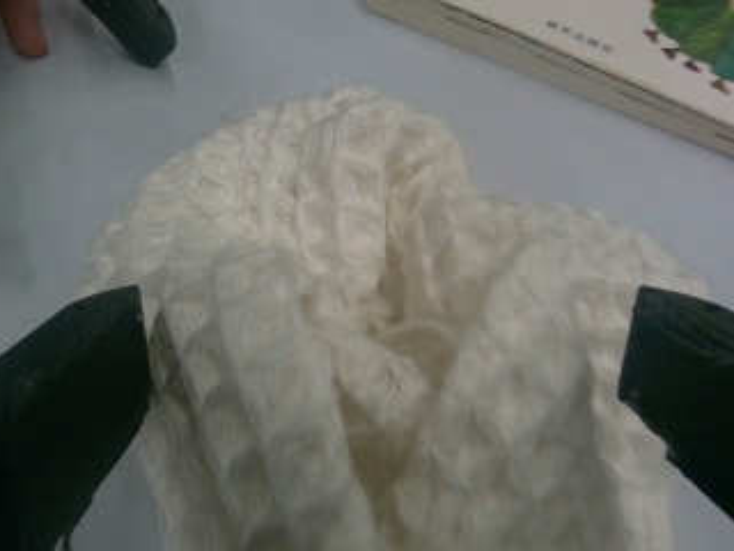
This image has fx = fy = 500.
Of the two, the crumpled white knitted cloth @ [370, 265] and the picture book @ [680, 70], the farther is the picture book.
Seen from the camera, point [228, 74] lies at a depth of 7.3 inches.
Of point [730, 53] and point [228, 219], the camera is closer to point [228, 219].
Point [241, 76] sits 7.3 inches from the camera.
The scene depth at point [106, 74] is 7.1 inches.
Between point [37, 214] and point [191, 299], the nearer to the camera turns out to be point [191, 299].
The distance separating the crumpled white knitted cloth @ [370, 265] and point [228, 219] is roughly 1.3 inches.
